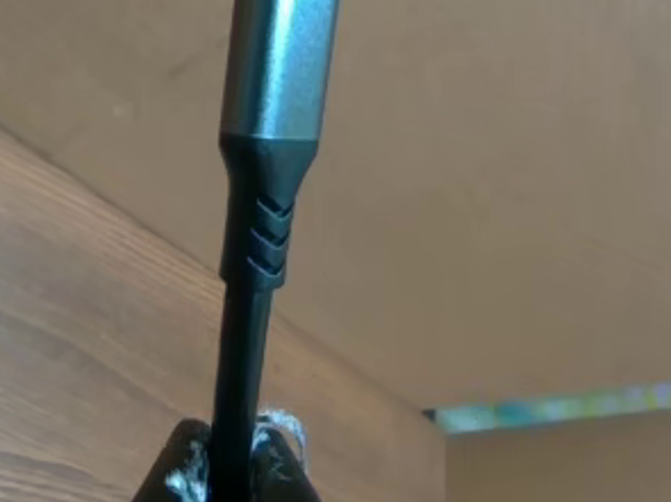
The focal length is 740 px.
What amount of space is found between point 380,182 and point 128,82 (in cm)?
24.2

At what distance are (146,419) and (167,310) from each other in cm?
11.5

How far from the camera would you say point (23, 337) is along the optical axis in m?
0.614

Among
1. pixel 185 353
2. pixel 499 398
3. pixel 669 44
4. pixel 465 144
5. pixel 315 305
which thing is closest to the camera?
pixel 669 44

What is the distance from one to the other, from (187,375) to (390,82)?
14.62 inches

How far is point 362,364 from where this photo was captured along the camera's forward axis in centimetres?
100.5

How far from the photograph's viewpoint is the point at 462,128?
60.9 centimetres

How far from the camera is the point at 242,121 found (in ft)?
0.270

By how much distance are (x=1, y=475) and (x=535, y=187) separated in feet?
1.649

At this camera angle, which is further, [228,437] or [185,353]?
[185,353]

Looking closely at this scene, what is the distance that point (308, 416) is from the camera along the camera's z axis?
902 mm

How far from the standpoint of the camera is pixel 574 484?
1015 mm

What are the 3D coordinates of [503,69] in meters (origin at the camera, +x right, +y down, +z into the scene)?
(0.121, -0.133, 0.551)

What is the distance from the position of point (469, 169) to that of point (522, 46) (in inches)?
5.49

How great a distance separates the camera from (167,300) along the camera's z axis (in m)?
0.764

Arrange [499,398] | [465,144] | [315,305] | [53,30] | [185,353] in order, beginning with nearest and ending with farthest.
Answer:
[53,30] → [465,144] → [185,353] → [315,305] → [499,398]

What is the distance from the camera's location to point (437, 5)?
510 millimetres

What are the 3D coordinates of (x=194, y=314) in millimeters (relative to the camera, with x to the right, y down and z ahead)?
(-153, 68, 790)

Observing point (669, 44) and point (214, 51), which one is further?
point (214, 51)

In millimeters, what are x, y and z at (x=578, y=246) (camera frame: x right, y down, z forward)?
(225, -6, 728)

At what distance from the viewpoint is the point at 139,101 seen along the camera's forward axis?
0.616 m

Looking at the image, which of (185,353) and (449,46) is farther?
(185,353)

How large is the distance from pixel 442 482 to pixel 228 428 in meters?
1.075
